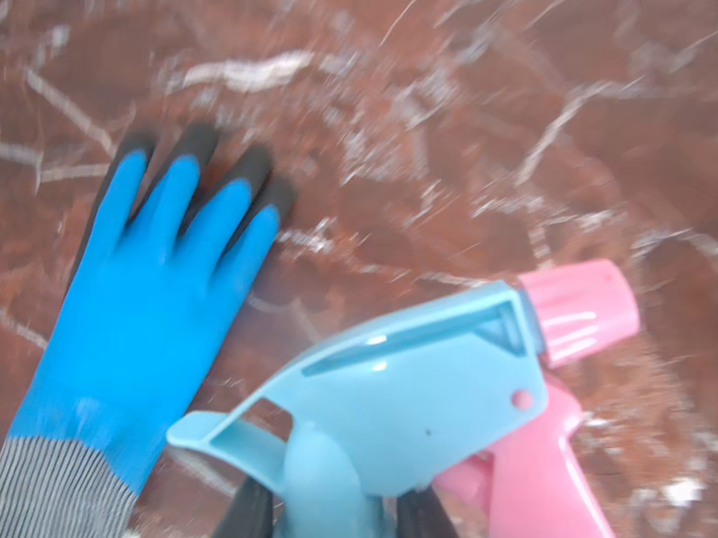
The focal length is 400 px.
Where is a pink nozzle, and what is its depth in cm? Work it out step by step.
Position in the image: (583, 300)
Endpoints: (538, 320), (631, 290)
Size in the image = √((631 - 538)² + (320 - 290)²) = 98 px
True size ≈ 1.5 cm
Distance from the camera = focal length × true size / size in the image = 400 × 1.5 / 98 = 6.1 cm
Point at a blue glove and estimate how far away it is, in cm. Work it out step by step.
Position in the image: (166, 271)
Endpoints: (55, 328), (193, 396)
Size in the image = √((193 - 55)² + (396 - 328)²) = 154 px
True size ≈ 8.3 cm
Distance from the camera = focal length × true size / size in the image = 400 × 8.3 / 154 = 21.6 cm
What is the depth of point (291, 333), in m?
0.24
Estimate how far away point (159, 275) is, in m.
0.22
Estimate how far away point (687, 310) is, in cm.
26.0
